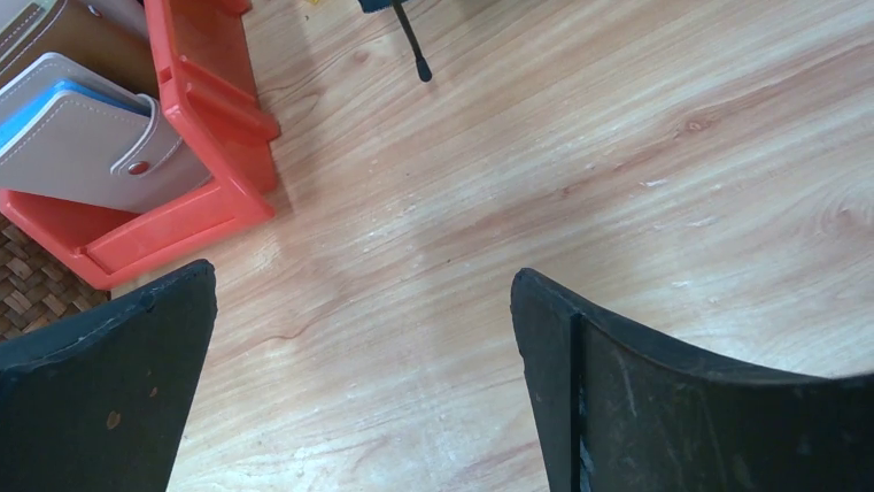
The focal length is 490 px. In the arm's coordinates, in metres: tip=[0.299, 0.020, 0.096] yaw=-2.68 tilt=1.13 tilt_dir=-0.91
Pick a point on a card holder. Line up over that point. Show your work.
Card holder: pixel (63, 27)
Where the gripper would land: (444, 287)
Offset right in the image ≈ -0.135 m
Offset up in the image ≈ 0.110 m
Image right, in the arm's axes = (cos(yaw), sin(yaw)) = (cos(-2.68), sin(-2.68)) = (-0.895, -0.445)
Image up, in the arm's axes = (-sin(yaw), cos(yaw)) = (0.445, -0.895)
Move = offset right * image right + offset up * image up = -0.135 * (-0.895, -0.445) + 0.110 * (0.445, -0.895) = (0.170, -0.038) m
New position = tip + move = (0.299, 0.020) + (0.170, -0.038) = (0.469, -0.018) m
Distance to move = sqrt(0.170^2 + (-0.038)^2) = 0.174 m
Lined up before moving (within 0.02 m)? 0.174 >= 0.02, so no
